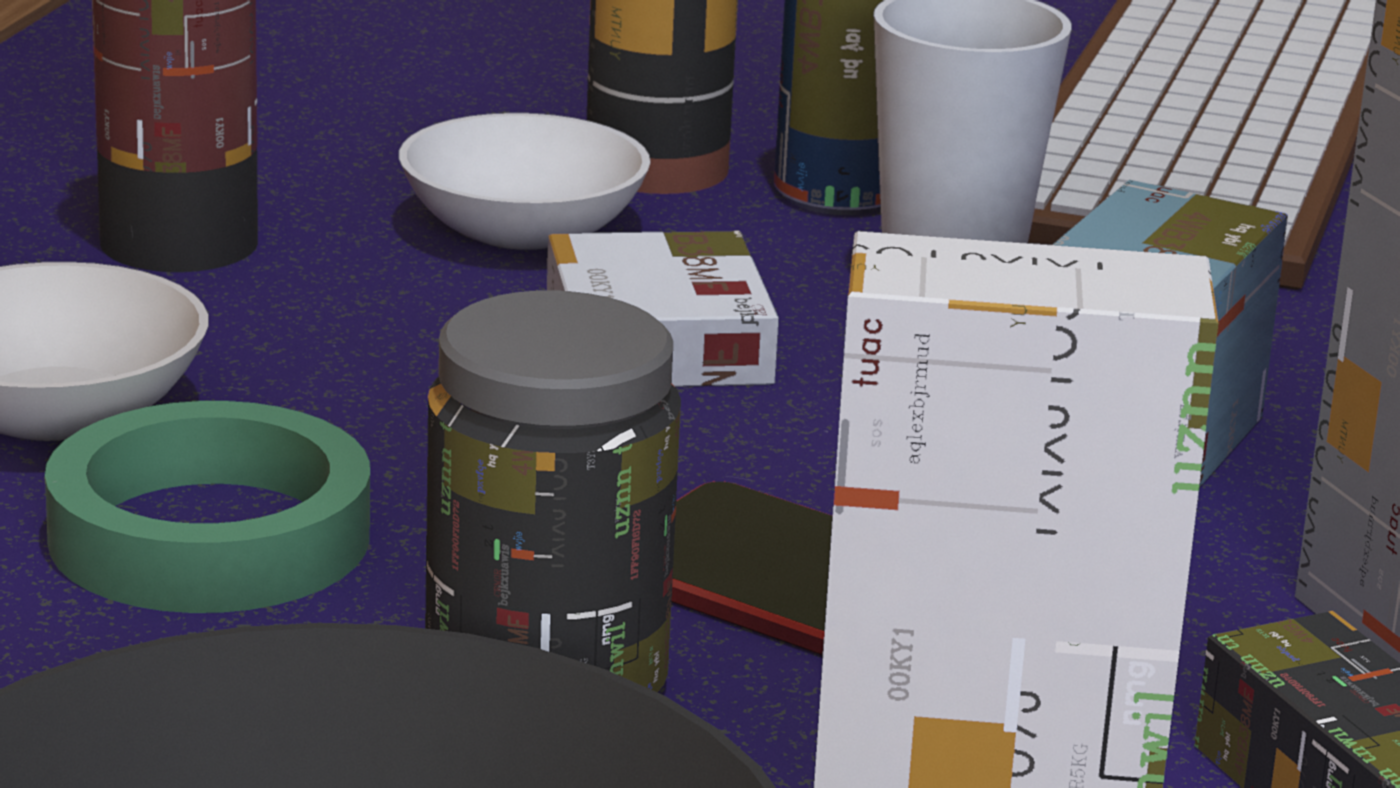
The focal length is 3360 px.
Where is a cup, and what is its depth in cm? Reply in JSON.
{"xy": [965, 114], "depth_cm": 121.5}
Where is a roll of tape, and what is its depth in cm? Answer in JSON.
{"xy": [217, 552], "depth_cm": 101.3}
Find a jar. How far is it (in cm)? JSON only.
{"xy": [555, 479], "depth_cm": 92.5}
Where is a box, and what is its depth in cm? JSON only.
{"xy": [682, 295], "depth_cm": 119.4}
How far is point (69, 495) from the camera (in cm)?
103.6
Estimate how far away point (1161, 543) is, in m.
0.812
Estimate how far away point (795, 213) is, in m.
1.343
